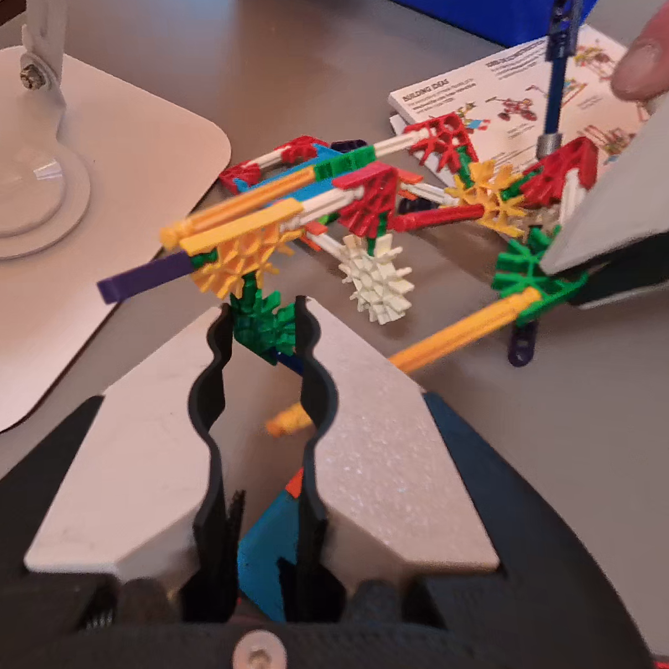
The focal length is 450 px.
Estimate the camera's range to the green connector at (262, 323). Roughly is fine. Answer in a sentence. It's roughly 15 cm from the lens.
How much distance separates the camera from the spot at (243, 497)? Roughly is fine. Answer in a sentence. It's roughly 18 cm from the lens.
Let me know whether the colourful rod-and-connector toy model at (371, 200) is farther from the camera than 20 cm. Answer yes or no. No.
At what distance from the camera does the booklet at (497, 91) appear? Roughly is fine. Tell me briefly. Roughly 33 cm.
